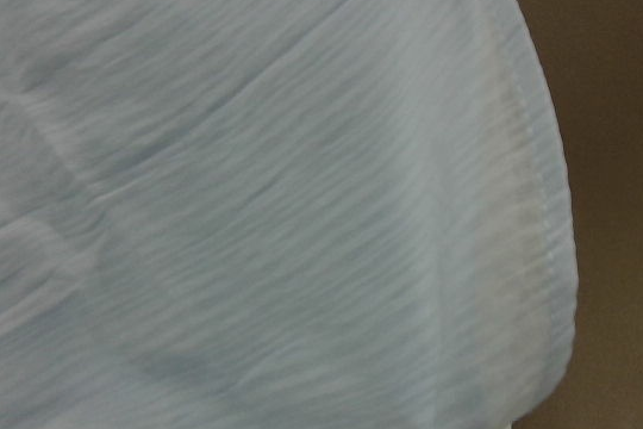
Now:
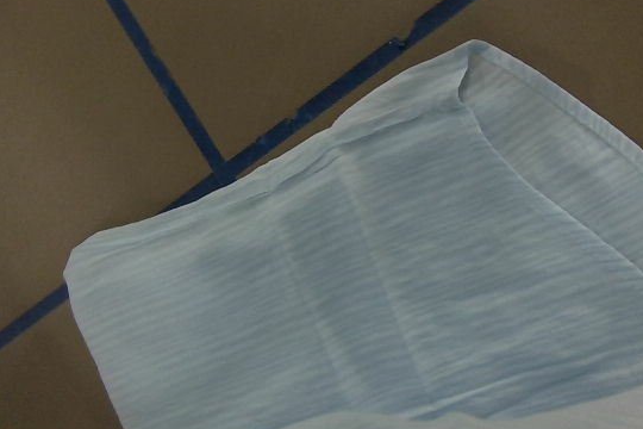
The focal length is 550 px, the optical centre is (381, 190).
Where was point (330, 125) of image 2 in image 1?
out of view
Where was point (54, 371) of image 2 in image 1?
out of view
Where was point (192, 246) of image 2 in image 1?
out of view
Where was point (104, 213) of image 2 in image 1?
out of view
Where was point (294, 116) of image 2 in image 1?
out of view
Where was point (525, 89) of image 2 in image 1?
out of view
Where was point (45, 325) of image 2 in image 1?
out of view
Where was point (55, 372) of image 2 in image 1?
out of view
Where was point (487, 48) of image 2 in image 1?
out of view
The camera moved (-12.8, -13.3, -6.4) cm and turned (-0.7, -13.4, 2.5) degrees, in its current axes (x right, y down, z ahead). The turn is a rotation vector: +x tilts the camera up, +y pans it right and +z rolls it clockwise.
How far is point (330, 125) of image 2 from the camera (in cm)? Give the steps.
Match in image 1: out of view, so can't triangulate
Depth ≈ 29.6 cm
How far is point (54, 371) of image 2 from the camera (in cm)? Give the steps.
Match in image 1: out of view, so can't triangulate
Depth ≈ 35.2 cm
